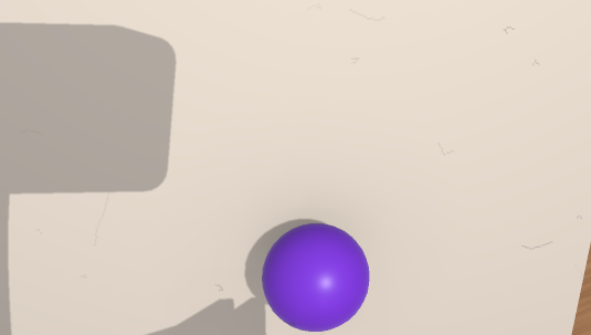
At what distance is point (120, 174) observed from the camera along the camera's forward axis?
18.7cm

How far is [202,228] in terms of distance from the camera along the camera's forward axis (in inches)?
7.76

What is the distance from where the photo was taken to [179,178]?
0.189 m

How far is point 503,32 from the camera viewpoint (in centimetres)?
17.6

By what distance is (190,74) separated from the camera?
176mm

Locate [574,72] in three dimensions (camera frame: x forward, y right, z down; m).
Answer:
(0.183, 0.087, -0.030)

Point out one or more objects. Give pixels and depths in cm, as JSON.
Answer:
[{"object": "ball", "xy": [315, 278], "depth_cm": 17.2}]

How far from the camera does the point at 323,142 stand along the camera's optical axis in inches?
7.38

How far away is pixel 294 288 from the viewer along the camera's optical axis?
0.173 m

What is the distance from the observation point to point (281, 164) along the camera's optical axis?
0.622 ft
